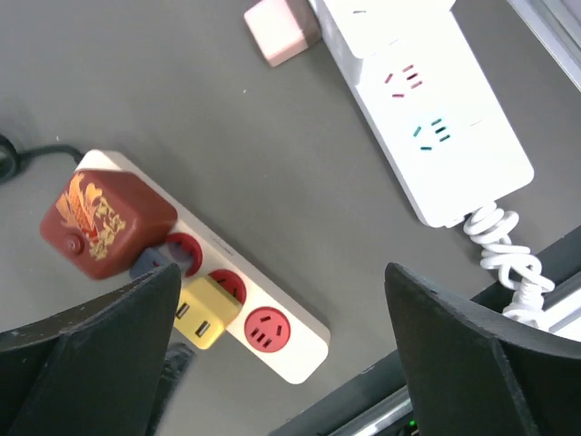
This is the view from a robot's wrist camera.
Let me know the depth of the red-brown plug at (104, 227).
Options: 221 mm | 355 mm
221 mm
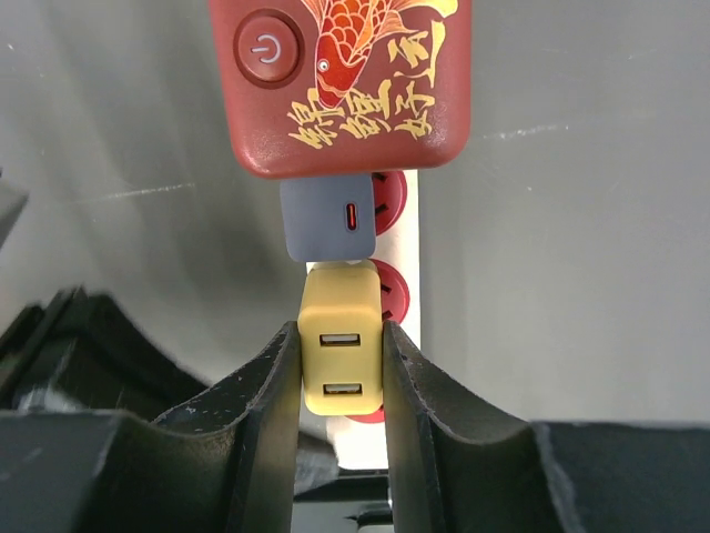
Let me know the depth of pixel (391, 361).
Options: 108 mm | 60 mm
108 mm
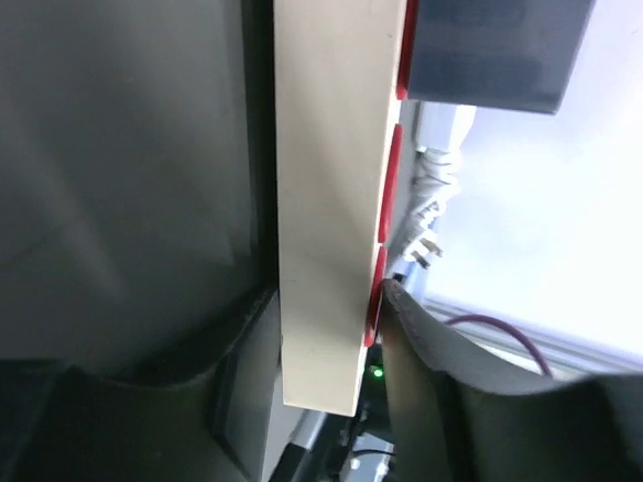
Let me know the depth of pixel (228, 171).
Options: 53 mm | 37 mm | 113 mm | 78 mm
113 mm
